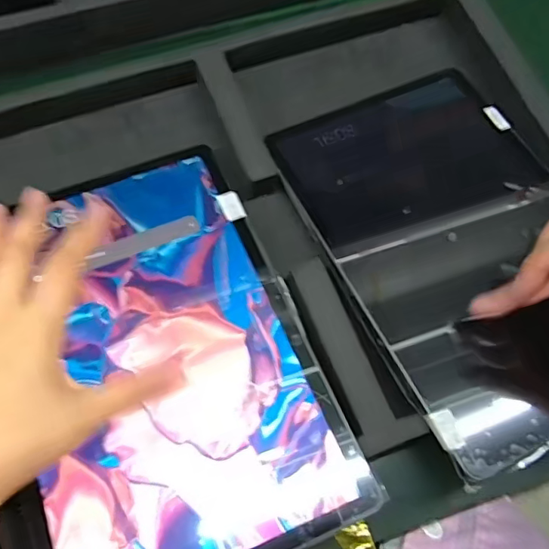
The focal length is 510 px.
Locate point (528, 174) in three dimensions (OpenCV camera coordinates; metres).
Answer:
(0.175, -0.068, 0.362)

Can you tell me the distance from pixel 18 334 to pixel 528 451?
0.265 m

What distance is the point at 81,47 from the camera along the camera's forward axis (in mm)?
382

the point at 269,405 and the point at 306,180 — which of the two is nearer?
the point at 269,405

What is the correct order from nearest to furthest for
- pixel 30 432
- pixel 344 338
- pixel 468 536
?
pixel 30 432, pixel 344 338, pixel 468 536

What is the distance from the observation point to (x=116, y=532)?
244mm

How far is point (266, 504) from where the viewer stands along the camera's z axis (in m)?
0.252

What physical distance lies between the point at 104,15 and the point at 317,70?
0.163 metres

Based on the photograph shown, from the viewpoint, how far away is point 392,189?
0.350m

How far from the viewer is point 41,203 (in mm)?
299

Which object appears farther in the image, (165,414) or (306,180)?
(306,180)

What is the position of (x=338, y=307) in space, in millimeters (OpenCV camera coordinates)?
(38, 20, 303)

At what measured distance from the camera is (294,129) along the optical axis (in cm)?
37.3

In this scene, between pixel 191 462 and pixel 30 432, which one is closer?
pixel 30 432

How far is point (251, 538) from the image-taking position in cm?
24.4

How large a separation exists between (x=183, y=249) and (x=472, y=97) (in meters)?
0.242

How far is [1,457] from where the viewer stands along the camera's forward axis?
203mm

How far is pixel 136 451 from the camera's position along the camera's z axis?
0.862ft

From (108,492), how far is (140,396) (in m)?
0.051

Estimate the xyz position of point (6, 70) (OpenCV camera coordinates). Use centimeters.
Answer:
(-19.1, -14.4, 36.6)

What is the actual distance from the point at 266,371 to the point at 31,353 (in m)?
0.121

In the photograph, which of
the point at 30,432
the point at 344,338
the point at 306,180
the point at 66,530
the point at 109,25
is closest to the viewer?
the point at 30,432

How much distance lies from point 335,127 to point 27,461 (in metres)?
0.286
